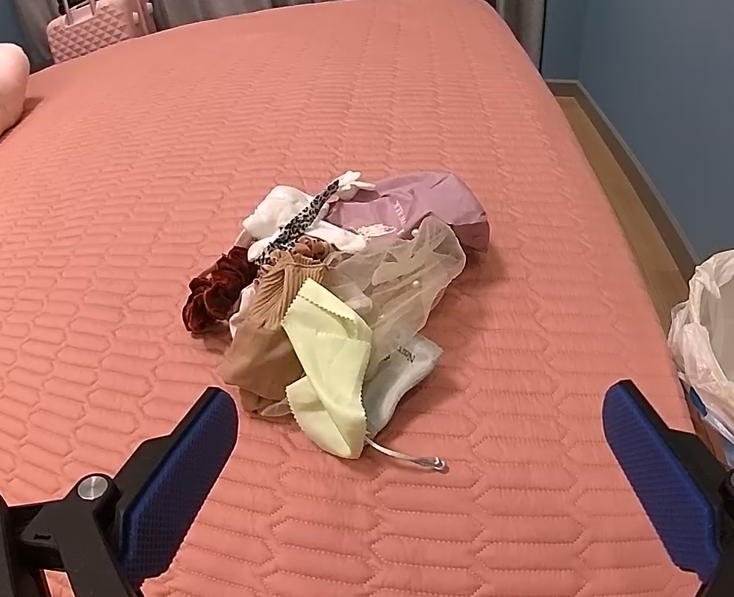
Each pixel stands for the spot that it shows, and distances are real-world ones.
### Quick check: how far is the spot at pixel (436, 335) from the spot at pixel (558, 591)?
8.3 inches

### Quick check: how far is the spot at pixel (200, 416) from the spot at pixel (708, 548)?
4.2 inches

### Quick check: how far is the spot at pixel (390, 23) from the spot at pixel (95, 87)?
29.6 inches

